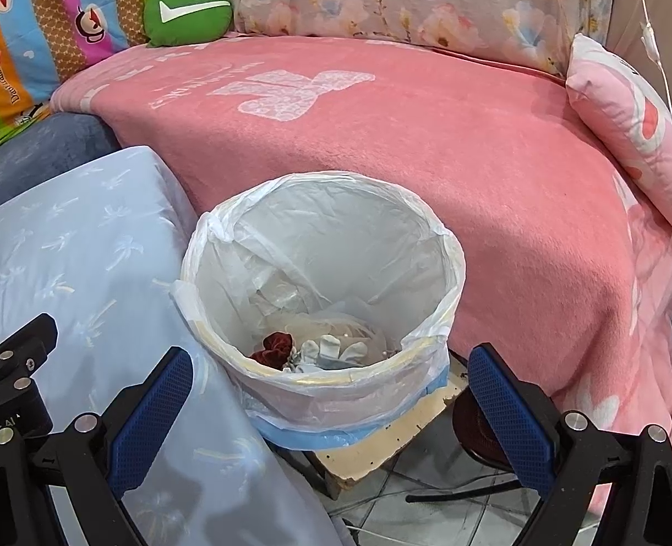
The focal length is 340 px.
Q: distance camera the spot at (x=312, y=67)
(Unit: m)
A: 0.601
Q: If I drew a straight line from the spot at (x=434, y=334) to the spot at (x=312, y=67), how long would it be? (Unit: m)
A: 0.602
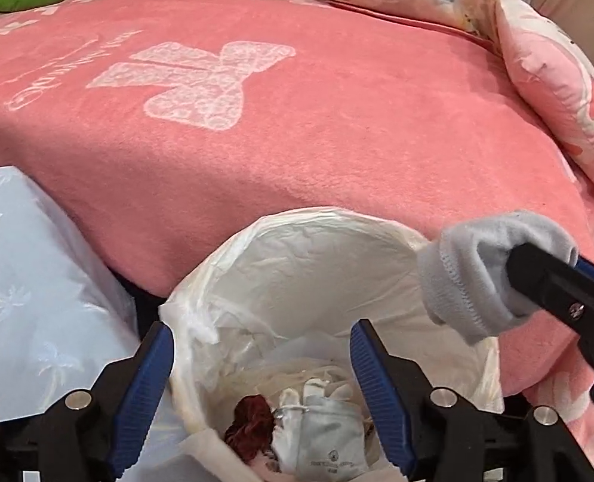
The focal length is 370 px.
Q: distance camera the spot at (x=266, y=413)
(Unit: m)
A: 0.340
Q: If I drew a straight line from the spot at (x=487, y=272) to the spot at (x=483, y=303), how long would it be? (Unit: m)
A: 0.012
